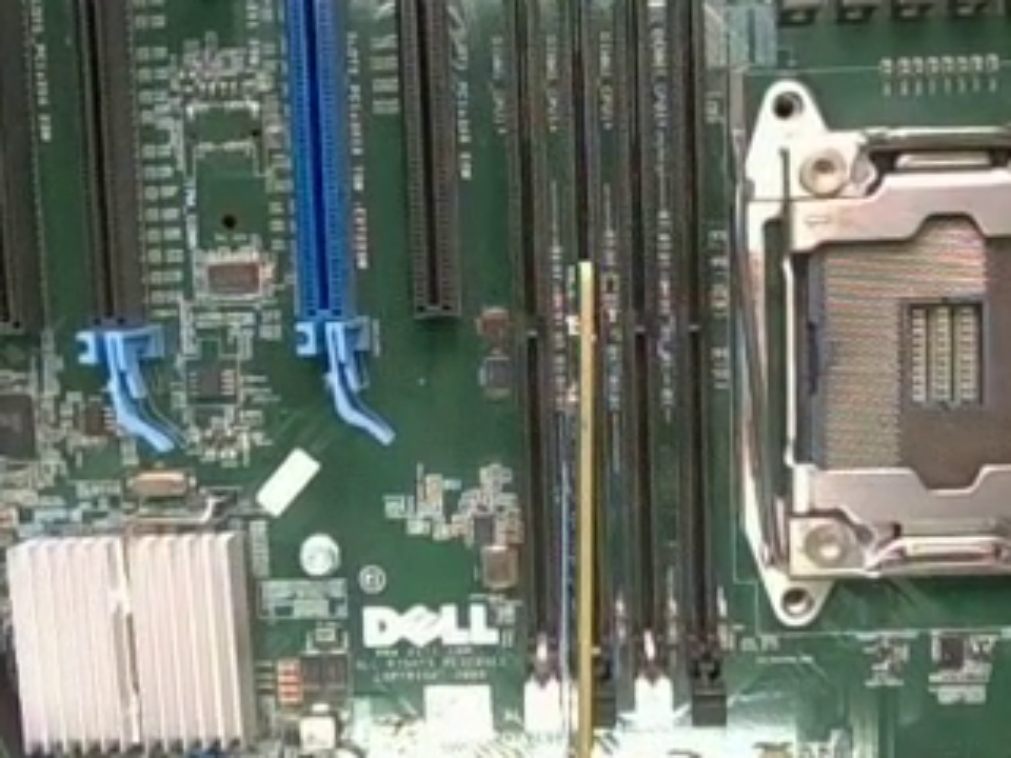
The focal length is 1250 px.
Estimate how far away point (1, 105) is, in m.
0.234
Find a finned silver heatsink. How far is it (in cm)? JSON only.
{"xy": [127, 623], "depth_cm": 24.2}
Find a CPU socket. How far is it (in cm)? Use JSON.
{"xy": [943, 314], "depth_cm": 23.3}
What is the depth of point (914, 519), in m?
0.236
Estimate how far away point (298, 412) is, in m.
0.243
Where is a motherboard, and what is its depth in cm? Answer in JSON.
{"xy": [620, 270], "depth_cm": 23.5}
